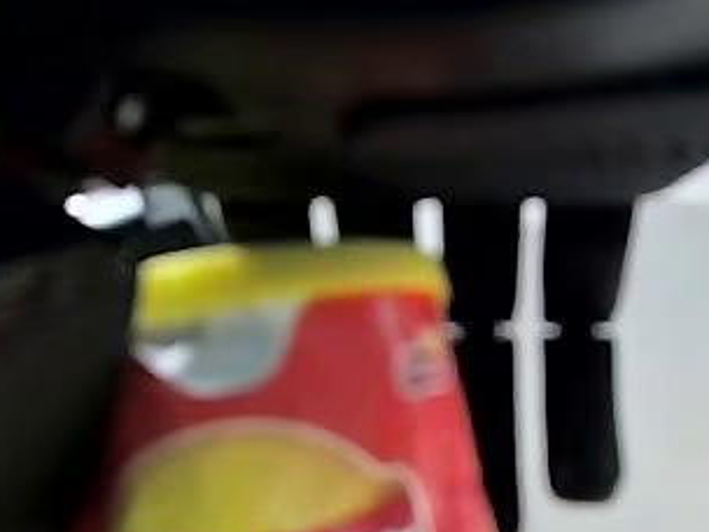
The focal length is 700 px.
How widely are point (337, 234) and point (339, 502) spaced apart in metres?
0.04

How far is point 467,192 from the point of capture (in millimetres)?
85

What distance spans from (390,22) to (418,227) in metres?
0.05

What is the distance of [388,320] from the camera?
8.7 centimetres

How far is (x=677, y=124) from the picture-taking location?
67mm

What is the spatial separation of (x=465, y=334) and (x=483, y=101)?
0.210 ft

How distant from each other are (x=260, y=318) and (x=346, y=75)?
0.109 ft

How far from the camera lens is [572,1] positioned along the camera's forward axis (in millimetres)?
57

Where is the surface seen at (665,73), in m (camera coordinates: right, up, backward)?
(0.027, 0.017, -0.060)

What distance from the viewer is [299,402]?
0.09m

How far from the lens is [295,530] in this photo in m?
0.08

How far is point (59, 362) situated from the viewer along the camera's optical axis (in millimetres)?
81

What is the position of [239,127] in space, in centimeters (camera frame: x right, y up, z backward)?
(-1.1, 1.3, -7.2)

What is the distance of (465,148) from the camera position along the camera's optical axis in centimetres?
7.3

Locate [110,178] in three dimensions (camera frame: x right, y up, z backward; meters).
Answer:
(-0.025, 0.009, -0.080)

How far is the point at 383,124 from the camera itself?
0.07 m
